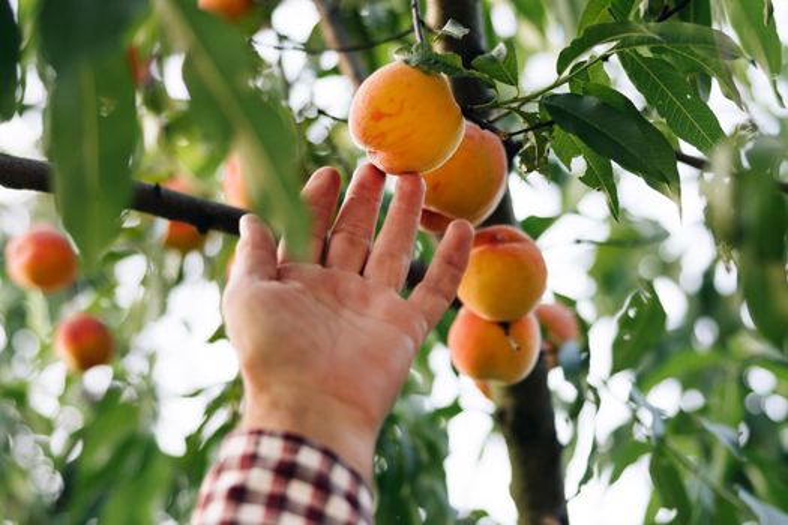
How far is the green leaf at x=92, y=150 from where the picture was taken? (in meters) Tell me briefly. -> I'd estimate 0.766 metres.
Give your best guess for how wide the ripe orange peach at x=406, y=119 is. (in meters) Tell me briefly. -> About 0.073 metres across.
For my lab report, what is the width of the green leaf at x=92, y=150? (in meters) Tell me briefly. -> Approximately 0.039 metres.
